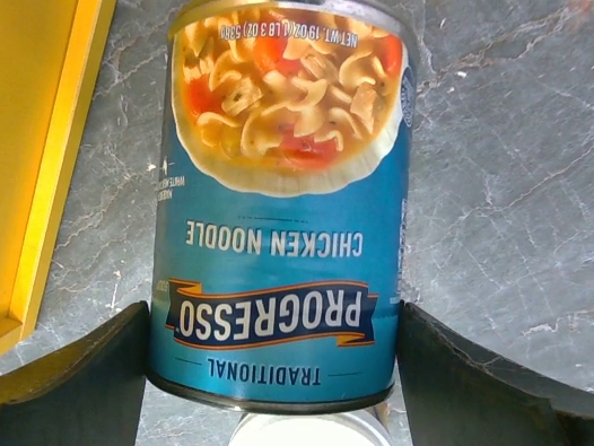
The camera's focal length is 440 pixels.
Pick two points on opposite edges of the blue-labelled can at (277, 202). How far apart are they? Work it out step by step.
True size ≈ 7.1 cm
Edge pixels: (159, 194), (405, 212)
Apparent size = √((405 - 159)² + (212 - 194)²) = 247 px
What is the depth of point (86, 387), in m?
0.094
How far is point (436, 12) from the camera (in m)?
0.178
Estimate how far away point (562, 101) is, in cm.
18.3
